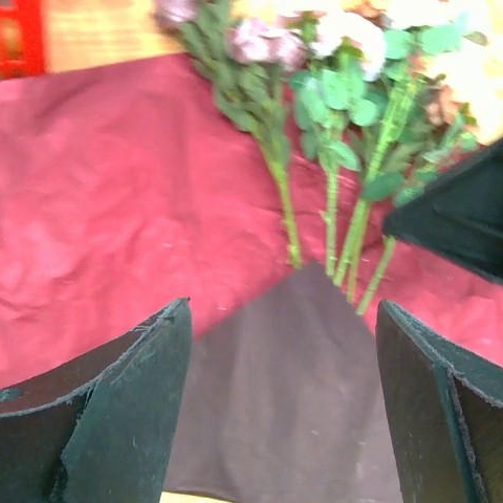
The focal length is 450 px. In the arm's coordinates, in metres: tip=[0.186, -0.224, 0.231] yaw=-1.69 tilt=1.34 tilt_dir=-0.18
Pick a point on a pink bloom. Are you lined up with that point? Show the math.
Pink bloom: pixel (169, 21)
Where the gripper would land if lowered vertically: (203, 394)
Offset right in the image ≈ -0.067 m
Offset up in the image ≈ 0.343 m
Image right, in the arm's axes = (cos(yaw), sin(yaw)) = (cos(-1.69), sin(-1.69)) = (-0.119, -0.993)
Image up, in the arm's axes = (-sin(yaw), cos(yaw)) = (0.993, -0.119)
Move = offset right × image right + offset up × image up = -0.067 × (-0.119, -0.993) + 0.343 × (0.993, -0.119) = (0.349, 0.026) m
New position = tip + move = (0.186, -0.224) + (0.349, 0.026) = (0.535, -0.198) m
Distance to move = √(0.349² + 0.026²) = 0.350 m
Lined up (within 0.02 m)? 0.350 ≥ 0.02, so no
